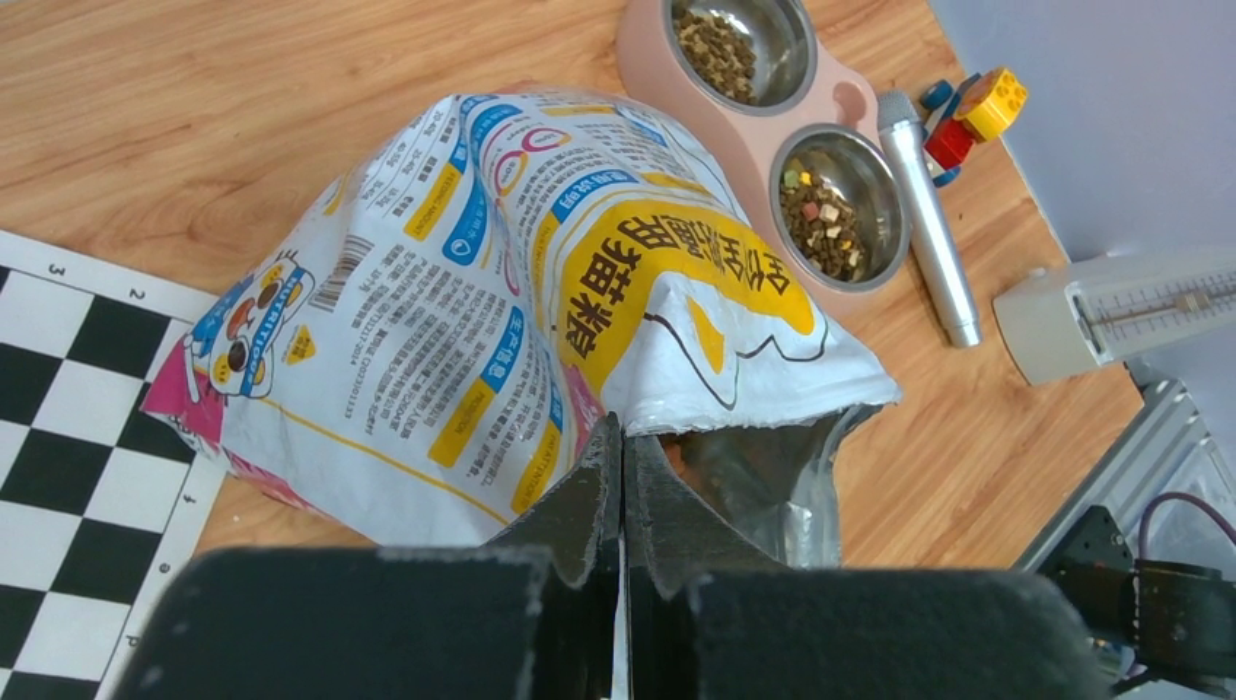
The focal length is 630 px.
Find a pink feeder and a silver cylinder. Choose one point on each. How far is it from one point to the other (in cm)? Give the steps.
Pink feeder: at (642, 59), depth ≈ 46.5 cm
Silver cylinder: at (926, 219), depth ≈ 54.5 cm
Offset across the image ≈ 26.9 cm
Depth offset = 54.5 − 46.5 = 8.0 cm
Distance = √(offset across the image² + depth offset²) = √(26.9² + 8.0²) = 28.1 cm
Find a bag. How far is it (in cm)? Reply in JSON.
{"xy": [481, 290], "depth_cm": 21.2}
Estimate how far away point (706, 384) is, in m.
0.154
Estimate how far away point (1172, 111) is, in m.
0.588
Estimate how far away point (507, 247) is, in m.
0.207
